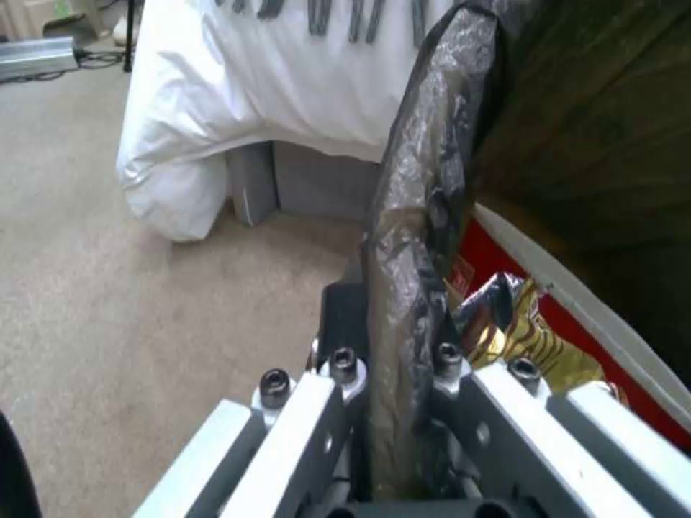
camera proximity the spot at pixel (51,257) vs the spot at pixel (155,24):
The spot at pixel (155,24).
the spot at pixel (103,65) distance from lens:
1356mm.
distance between the spot at pixel (206,55) and the spot at pixel (93,490):
566mm.
more remote of the spot at pixel (206,55) and the spot at pixel (93,490):
The spot at pixel (206,55).
which nearer the spot at pixel (217,185) vs the spot at pixel (52,75):
The spot at pixel (217,185).
